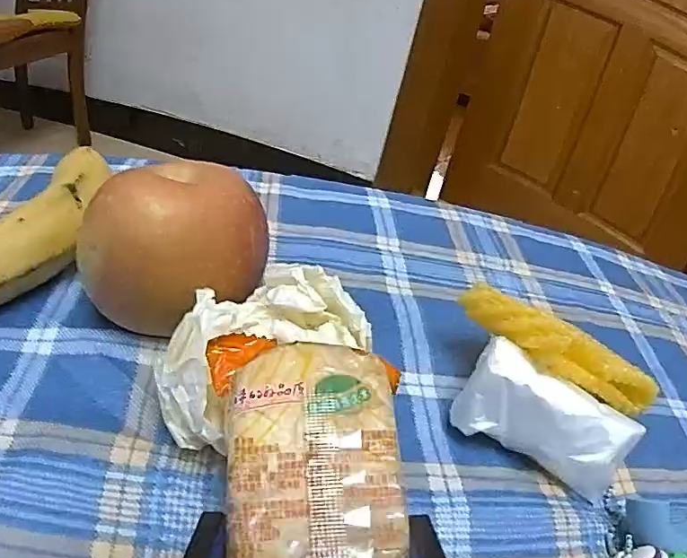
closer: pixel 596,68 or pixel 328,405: pixel 328,405
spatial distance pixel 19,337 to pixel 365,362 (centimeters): 14.0
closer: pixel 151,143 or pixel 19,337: pixel 19,337
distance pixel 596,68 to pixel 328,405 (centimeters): 155.1
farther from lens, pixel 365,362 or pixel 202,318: pixel 202,318
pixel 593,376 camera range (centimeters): 19.1
